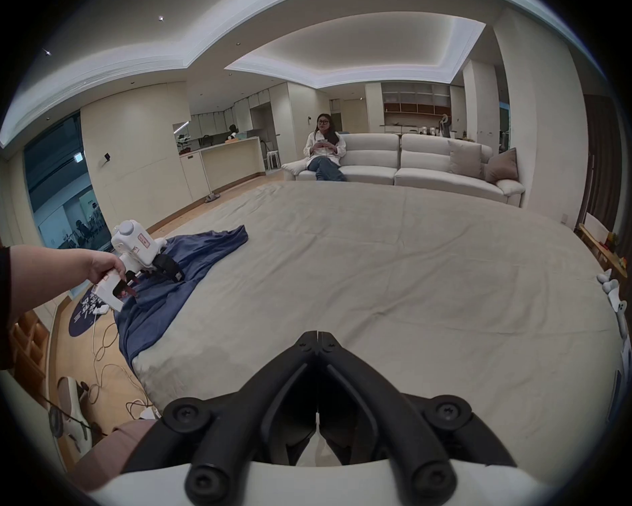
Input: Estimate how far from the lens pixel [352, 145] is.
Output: 7.2 ft from the camera.
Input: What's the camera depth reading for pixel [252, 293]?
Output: Approximately 1.2 ft.
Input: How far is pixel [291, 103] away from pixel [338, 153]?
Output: approx 10.3 ft
